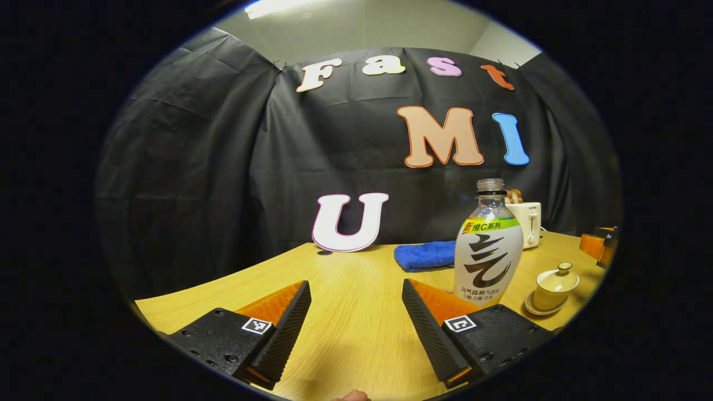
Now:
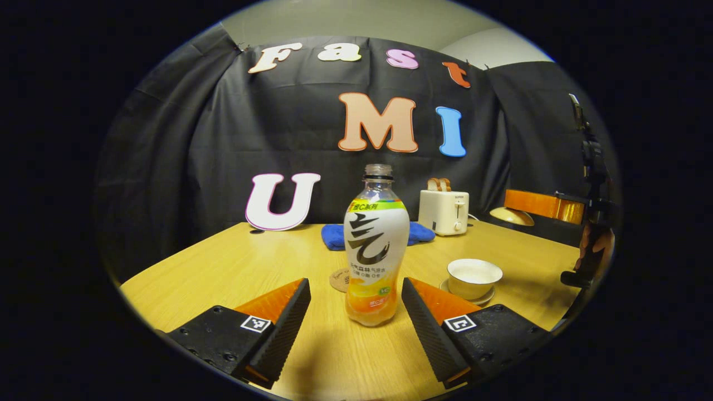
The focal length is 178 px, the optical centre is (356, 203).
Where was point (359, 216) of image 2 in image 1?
[481, 237]
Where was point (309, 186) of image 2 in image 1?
[378, 206]
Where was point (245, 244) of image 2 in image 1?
[313, 266]
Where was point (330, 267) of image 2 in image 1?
hidden
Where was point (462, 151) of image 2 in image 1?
[526, 159]
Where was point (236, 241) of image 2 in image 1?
[303, 263]
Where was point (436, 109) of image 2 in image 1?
[493, 116]
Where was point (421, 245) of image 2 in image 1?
hidden
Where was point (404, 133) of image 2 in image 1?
[468, 145]
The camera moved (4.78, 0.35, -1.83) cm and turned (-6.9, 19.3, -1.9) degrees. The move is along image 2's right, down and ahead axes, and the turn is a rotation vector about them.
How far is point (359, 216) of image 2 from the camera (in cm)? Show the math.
Same point in image 1: (481, 237)
Lens distortion: too large to triangulate
Estimated depth ≈ 15.0 cm
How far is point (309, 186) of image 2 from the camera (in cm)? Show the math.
Same point in image 1: (378, 206)
Lens distortion: small
With the camera's turn undone = (378, 206) rotated by (6.9, -19.3, 1.9) degrees = (317, 184)
Shift in x = 317 − 309 = 8 px, too small to triangulate
Estimated depth ≈ 70.4 cm
